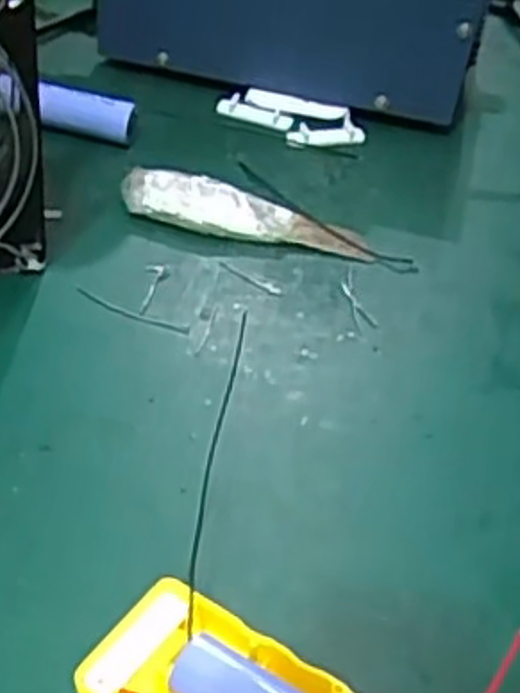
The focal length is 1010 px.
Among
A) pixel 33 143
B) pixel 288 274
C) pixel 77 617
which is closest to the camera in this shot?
pixel 77 617

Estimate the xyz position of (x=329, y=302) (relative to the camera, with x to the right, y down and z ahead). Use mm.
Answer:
(27, -17, 405)

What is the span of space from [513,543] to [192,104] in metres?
0.273

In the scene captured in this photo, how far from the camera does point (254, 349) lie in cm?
37.7

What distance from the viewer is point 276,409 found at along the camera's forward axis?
1.184 ft

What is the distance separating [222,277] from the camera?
406 mm

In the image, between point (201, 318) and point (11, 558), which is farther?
point (201, 318)

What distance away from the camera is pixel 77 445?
0.337 m

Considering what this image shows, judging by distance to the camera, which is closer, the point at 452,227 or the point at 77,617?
the point at 77,617

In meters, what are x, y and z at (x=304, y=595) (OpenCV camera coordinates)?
(0.014, 0.077, 0.308)

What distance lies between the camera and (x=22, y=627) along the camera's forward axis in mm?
285

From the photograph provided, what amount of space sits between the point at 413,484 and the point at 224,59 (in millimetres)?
251

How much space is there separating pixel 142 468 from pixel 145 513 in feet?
0.060

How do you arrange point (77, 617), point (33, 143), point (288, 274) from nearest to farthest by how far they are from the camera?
point (77, 617), point (33, 143), point (288, 274)

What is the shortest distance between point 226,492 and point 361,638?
0.218ft

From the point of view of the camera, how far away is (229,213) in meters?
0.427

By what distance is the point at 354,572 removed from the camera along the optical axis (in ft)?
1.036

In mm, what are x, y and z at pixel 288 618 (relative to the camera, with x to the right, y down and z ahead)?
(9, 83, 301)

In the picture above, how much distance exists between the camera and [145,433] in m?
0.346

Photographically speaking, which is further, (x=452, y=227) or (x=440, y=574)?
(x=452, y=227)

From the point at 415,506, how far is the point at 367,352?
73 millimetres

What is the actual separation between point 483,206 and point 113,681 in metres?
0.288

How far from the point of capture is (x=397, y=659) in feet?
0.966
